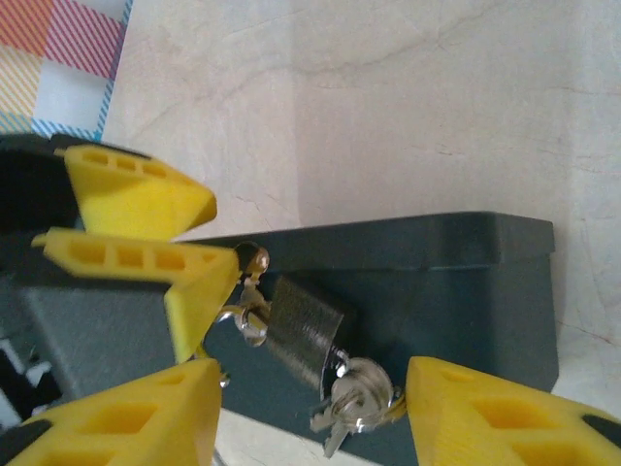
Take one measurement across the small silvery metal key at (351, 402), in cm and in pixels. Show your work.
Physical span ~ 1.6 cm
Endpoints: (338, 379), (367, 431)
Span in pixels = sqrt((367 - 338)**2 + (431 - 379)**2) = 60 px
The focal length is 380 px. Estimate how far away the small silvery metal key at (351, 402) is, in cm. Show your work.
Depth = focal length * physical span / span in pixels = 380 * 1.6 / 60 = 10.1 cm
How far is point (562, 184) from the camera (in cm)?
19.1
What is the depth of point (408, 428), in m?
0.11
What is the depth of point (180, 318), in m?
0.12
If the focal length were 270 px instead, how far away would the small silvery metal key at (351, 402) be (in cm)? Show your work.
Depth = focal length * physical span / span in pixels = 270 * 1.6 / 60 = 7.2 cm
